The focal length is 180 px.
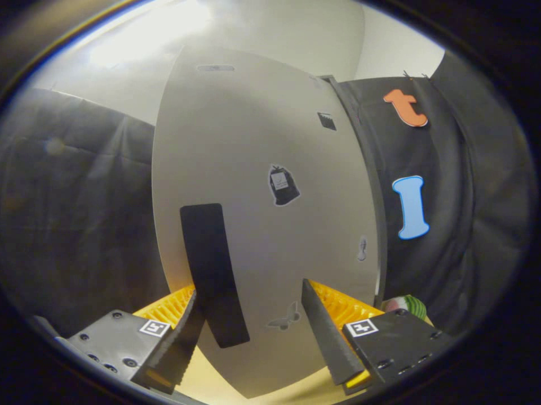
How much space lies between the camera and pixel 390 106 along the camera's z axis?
63.9 centimetres

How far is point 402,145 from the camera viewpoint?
0.645 metres

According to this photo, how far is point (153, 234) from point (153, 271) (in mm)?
219

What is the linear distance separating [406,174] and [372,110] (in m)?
0.391

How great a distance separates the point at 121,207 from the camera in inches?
26.23

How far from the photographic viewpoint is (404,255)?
2.202 feet

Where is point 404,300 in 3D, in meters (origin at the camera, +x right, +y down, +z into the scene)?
(0.537, 0.432, 0.475)

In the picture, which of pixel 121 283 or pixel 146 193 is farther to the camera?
pixel 146 193

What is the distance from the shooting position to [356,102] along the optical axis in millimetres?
739

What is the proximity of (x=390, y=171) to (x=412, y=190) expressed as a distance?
0.144m

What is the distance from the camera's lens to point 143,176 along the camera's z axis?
79.2cm

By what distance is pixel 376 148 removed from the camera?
72.3 centimetres

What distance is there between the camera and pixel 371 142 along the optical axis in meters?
0.731

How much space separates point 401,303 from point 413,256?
0.287 m

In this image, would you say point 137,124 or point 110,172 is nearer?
point 110,172

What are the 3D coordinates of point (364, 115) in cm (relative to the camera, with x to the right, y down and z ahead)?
(46.3, -49.8, 72.8)

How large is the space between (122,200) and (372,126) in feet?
4.138

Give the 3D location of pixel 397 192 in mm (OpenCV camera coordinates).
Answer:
(568, -60, 689)

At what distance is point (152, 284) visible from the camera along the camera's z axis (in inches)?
27.79

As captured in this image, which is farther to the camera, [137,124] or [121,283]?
[137,124]

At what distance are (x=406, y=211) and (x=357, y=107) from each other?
24.57 inches
